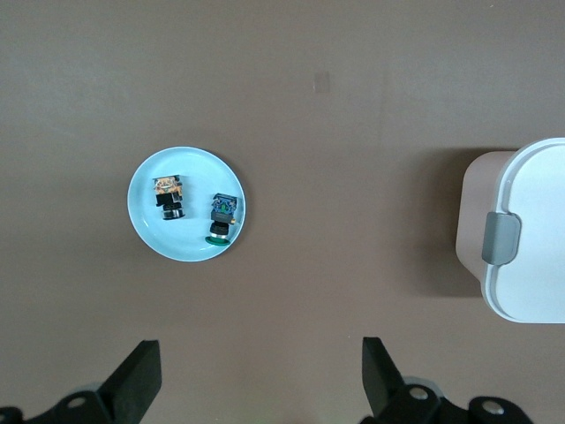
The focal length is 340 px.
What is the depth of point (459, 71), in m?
0.51
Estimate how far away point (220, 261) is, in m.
0.57
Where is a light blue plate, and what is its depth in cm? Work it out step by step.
Pixel: (177, 238)
Edges: (127, 204), (244, 204)
Size in pixels = 244 - 127 = 117 px
Real size ≈ 18.4 cm
Distance from the camera = focal length * real size / size in pixels = 340 * 18.4 / 117 = 53.5 cm
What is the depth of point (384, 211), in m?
0.56
